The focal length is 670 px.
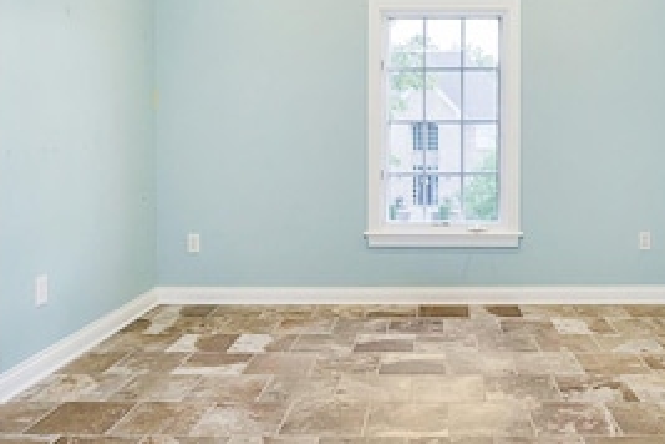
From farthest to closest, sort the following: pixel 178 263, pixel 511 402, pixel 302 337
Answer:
pixel 178 263
pixel 302 337
pixel 511 402

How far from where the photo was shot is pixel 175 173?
4499 millimetres

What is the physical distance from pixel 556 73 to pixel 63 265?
2935 millimetres

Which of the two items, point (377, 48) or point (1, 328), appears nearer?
point (1, 328)

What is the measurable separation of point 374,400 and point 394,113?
6.54 ft

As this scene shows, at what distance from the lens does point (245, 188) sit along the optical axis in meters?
4.45

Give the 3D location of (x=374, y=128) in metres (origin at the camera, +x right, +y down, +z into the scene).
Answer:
(0.28, -0.61, 4.25)

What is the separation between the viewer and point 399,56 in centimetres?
426

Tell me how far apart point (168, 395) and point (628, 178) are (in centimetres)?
287

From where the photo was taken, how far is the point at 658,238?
409 cm

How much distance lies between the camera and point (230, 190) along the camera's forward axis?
4467 mm

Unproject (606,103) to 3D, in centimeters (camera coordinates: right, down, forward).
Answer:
(175, -75, 400)

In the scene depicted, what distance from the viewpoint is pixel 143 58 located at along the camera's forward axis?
4.22 meters

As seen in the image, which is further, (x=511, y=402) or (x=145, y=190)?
(x=145, y=190)

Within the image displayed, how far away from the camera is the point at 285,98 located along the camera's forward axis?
4319mm

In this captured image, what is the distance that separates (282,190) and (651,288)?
242cm

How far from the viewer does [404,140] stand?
4.34 metres

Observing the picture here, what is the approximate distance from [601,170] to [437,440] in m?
2.29

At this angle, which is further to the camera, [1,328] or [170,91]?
[170,91]

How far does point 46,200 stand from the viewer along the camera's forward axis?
333cm

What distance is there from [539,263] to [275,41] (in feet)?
7.20

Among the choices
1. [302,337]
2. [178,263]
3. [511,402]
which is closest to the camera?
[511,402]

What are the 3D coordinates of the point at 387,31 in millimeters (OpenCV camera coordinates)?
(363, -1245, 4226)
